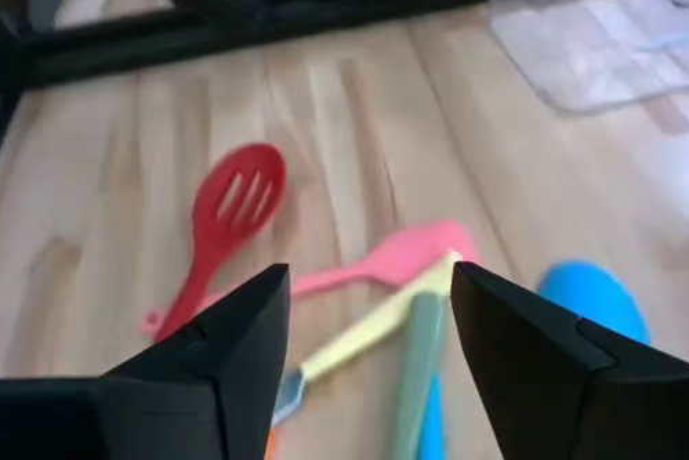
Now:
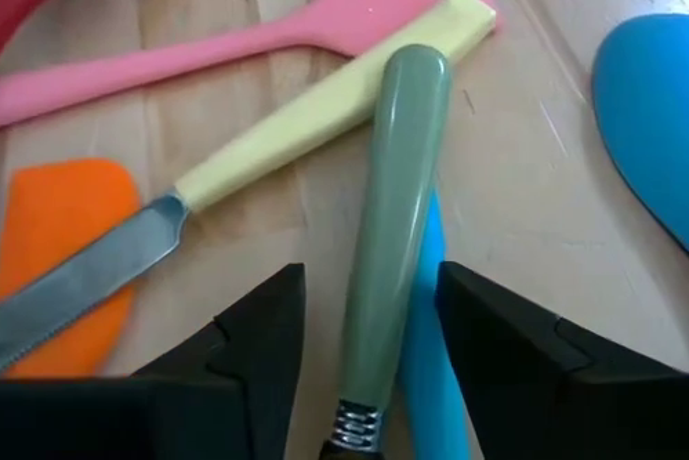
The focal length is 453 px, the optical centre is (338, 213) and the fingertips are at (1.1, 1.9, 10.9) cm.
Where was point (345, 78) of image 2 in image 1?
[389, 308]
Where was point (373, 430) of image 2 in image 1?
out of view
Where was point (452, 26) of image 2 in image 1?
[447, 276]
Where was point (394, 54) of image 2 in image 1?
[414, 299]
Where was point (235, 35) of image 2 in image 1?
[327, 273]
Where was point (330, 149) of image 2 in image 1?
[381, 348]
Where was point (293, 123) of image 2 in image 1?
[361, 333]
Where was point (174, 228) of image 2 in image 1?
[299, 392]
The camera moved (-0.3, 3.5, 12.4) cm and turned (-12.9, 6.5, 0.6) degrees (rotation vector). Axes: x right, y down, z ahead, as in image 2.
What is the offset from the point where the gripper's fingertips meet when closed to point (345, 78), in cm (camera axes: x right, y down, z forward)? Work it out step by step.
Same point in image 1: (389, 308)
Lens distortion: small
Without the rotation = (389, 308) rotated by (12.9, -6.5, -0.6) degrees = (337, 204)
Shift in y = 204 − 78 = 126 px
Pixels from centre = 204 − 213 = -9 px
Depth = (focal length × move down − pixels from centre × move ahead) ÷ shift = (453 × 3.5 − (-9) × 12.4) ÷ 126 = (1585.5 − (-111.6)) ÷ 126 = 1697.1 ÷ 126 = 13.5 cm
Right of the camera = (x − centre x) × depth ÷ focal length = (345 − 338) × 13.5 ÷ 453 = 0.2 cm
Down from the camera = (y − centre y) × depth ÷ focal length = (78 − 213) × 13.5 ÷ 453 = -4.0 cm
From the fingertips = (right, down, depth) − fingertips = (0.2, -4.0, 13.5) − (1.1, 1.9, 10.9) = (-0.9, -5.9, 2.6) cm
Between the fingers? no
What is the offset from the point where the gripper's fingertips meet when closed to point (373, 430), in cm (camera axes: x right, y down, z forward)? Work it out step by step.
Same point in image 1: out of view, so can't triangulate
Depth by eye ≈ 10.1 cm
Right of the camera = (x − centre x) × depth ÷ focal length = (373 − 338) × 10.1 ÷ 453 = 0.8 cm
Down from the camera = (y − centre y) × depth ÷ focal length = (430 − 213) × 10.1 ÷ 453 = 4.8 cm
From the fingertips = (right, down, depth) − fingertips = (0.8, 4.8, 10.1) − (1.1, 1.9, 10.9) = (-0.3, 2.9, -0.8) cm
Between the fingers? no
